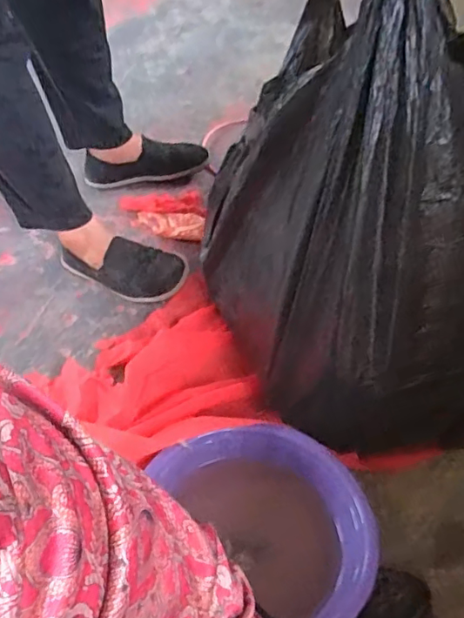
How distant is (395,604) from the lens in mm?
686

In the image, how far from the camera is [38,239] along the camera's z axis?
3.662ft

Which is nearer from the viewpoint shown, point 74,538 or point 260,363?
point 74,538

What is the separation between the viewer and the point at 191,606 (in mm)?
207

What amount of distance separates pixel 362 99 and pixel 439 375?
344 millimetres

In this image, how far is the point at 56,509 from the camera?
5.99 inches

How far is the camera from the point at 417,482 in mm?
819

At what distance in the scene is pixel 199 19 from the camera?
74.20 inches

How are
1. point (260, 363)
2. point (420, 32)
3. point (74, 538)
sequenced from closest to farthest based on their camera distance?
point (74, 538) → point (420, 32) → point (260, 363)

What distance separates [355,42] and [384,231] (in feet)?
0.626

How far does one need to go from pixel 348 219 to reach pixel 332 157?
7.1 cm

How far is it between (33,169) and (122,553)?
82.3 centimetres

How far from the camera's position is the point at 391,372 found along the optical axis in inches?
29.17

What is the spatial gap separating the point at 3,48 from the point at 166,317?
0.469m

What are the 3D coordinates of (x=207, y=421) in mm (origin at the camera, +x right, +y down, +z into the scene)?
(-37, 161, 756)

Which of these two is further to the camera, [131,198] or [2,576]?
[131,198]

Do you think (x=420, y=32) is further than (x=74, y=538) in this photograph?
Yes

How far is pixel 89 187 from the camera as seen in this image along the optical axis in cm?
122.4

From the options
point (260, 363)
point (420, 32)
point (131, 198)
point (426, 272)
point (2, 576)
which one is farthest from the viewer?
point (131, 198)

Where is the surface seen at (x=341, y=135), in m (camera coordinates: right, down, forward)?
(0.112, -0.182, 0.653)

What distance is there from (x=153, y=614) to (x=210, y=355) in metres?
0.713

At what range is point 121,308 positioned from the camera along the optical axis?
1.012 meters

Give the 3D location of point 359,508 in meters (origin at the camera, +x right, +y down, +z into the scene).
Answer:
(0.156, 0.251, 0.677)
